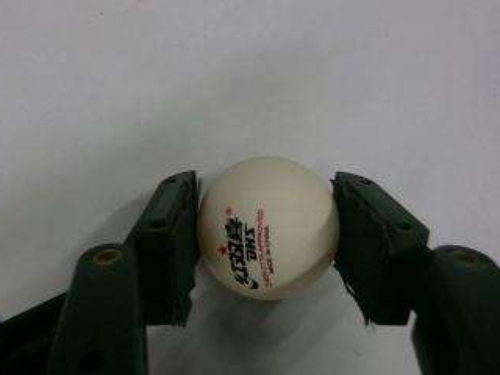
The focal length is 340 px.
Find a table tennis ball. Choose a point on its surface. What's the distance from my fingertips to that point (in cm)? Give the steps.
Where the fingertips would meet: at (263, 210), depth ≈ 11.4 cm
Table tennis ball: at (267, 214), depth ≈ 7.3 cm
Ahead = object depth - fingertip depth = 7.3 - 11.4 = -4.1 cm
Right of the fingertips ≈ -0.2 cm
Down from the fingertips ≈ -0.2 cm
Distance = √(ahead² + right² + down²) = √((-4.1)² + (-0.2)² + (-0.2)²) = 4.1 cm
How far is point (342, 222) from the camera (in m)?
0.086
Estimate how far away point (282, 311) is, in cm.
10.9
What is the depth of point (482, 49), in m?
0.151
